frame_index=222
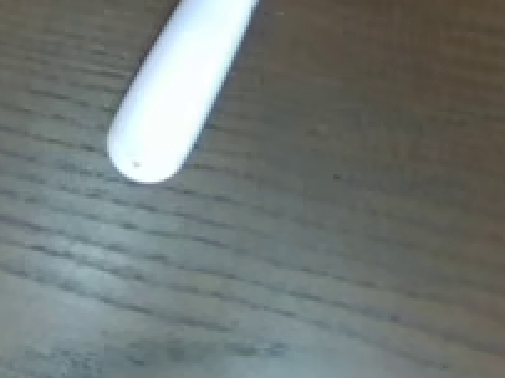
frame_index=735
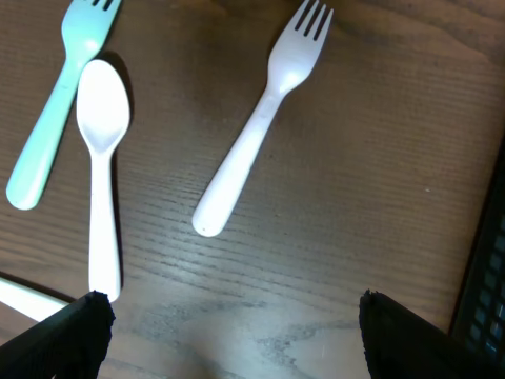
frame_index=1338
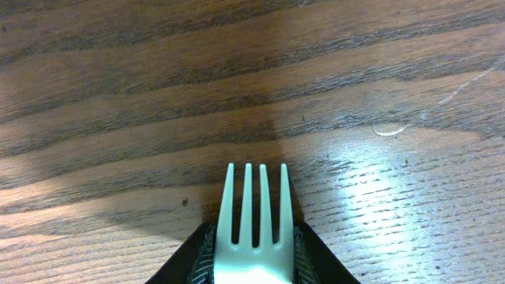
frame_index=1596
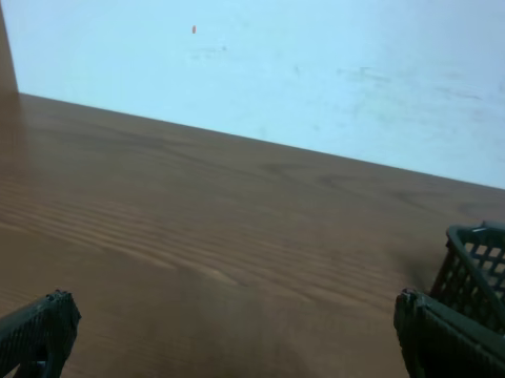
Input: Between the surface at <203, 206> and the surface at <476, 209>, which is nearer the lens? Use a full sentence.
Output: Comparing the surface at <476, 209> with the surface at <203, 206>, the nearer to the camera is the surface at <203, 206>.
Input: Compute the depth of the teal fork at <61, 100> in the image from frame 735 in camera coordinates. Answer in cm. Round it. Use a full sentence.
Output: The teal fork at <61, 100> in the image from frame 735 appears at a camera distance of 20 cm.
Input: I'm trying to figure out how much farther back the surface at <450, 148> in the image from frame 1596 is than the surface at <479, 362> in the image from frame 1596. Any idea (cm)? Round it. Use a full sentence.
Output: Compared with the surface at <479, 362> in the image from frame 1596, the surface at <450, 148> in the image from frame 1596 is farther from the lens by 51 cm.
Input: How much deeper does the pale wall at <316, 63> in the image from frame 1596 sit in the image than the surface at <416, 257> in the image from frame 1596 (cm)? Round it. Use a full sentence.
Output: Seen from the camera, the pale wall at <316, 63> in the image from frame 1596 lies further off than the surface at <416, 257> in the image from frame 1596 by about 13 cm.
